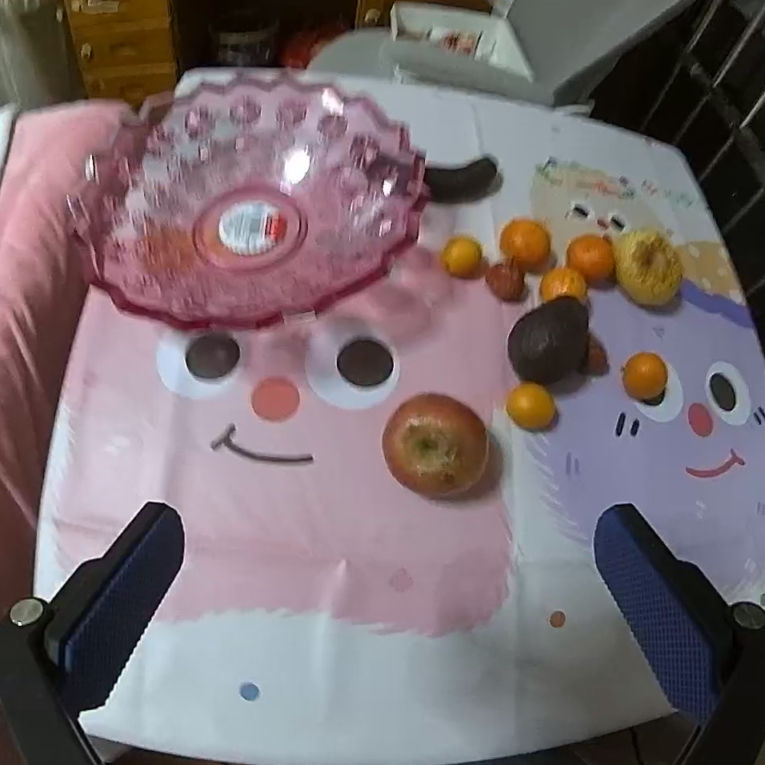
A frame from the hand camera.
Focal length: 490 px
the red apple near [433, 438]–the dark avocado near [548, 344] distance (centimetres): 11.3
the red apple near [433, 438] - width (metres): 0.067
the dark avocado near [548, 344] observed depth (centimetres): 33.5
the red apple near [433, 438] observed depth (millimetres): 293
